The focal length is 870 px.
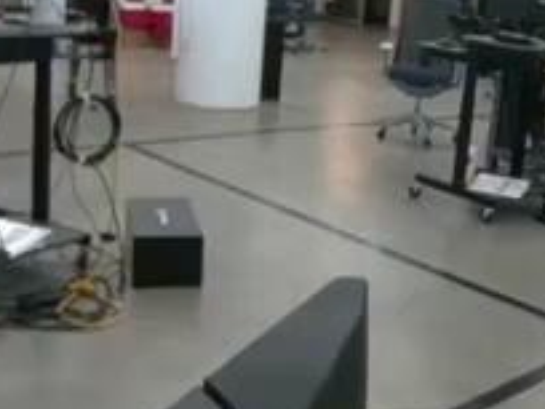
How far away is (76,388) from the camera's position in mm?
2607

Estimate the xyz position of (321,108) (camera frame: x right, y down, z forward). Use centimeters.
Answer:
(35.0, -65.4, 586.3)

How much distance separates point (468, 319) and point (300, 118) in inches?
111.49

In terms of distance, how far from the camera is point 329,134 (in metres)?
5.312

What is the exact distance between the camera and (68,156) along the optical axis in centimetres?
374.9

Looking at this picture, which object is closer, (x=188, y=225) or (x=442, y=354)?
(x=442, y=354)

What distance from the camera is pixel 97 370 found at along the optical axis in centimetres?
270.6

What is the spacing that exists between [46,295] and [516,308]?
1680 mm

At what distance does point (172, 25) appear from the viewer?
18.775 ft

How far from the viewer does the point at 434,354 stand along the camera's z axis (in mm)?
2775

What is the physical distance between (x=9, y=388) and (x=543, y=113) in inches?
114.86

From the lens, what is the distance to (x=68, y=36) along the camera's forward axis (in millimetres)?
3099

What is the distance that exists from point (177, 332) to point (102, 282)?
512 millimetres

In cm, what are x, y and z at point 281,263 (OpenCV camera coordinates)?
(5.0, 23.1, 349.7)

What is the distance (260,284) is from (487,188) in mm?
1466

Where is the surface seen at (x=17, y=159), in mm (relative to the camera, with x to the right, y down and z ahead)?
(-1164, -217, 4226)

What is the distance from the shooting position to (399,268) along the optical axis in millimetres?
3427

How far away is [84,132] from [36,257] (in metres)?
0.563

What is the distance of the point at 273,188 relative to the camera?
4.405 metres
